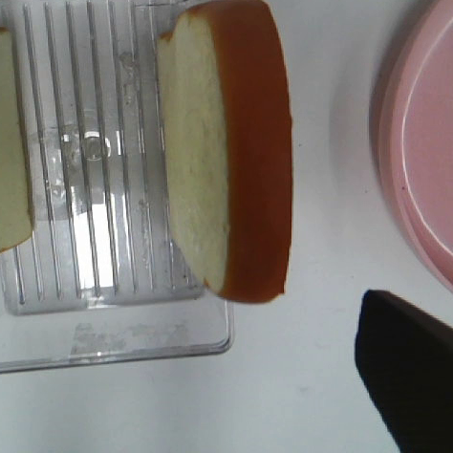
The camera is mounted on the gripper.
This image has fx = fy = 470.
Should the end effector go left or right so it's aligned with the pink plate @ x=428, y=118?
Right

